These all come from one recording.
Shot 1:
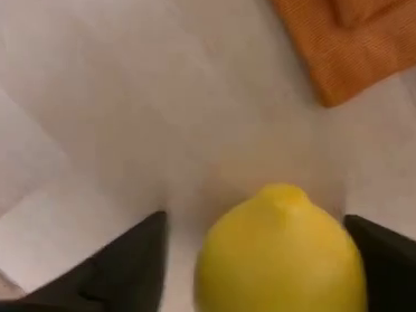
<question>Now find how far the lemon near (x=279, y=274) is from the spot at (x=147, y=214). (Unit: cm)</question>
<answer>4.9 centimeters</answer>
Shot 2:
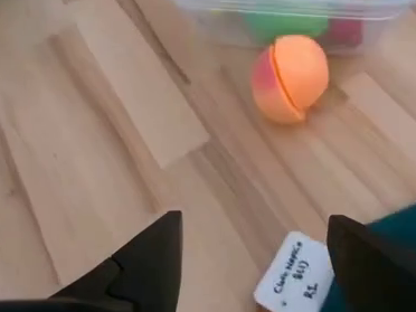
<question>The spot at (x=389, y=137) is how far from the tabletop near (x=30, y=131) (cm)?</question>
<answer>26.8 centimeters</answer>
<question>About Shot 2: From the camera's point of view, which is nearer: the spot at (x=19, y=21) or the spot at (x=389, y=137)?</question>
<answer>the spot at (x=389, y=137)</answer>
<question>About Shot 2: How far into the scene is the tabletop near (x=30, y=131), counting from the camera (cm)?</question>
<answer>29.3 centimeters</answer>
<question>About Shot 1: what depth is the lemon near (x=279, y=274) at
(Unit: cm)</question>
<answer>8.0 centimeters</answer>
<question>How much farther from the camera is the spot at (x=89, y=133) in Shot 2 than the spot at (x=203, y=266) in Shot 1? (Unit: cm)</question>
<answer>19.0 centimeters</answer>
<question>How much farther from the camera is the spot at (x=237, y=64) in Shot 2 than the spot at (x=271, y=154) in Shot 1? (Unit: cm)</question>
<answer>17.9 centimeters</answer>
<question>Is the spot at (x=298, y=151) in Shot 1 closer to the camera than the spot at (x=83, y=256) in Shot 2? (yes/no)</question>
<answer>yes</answer>
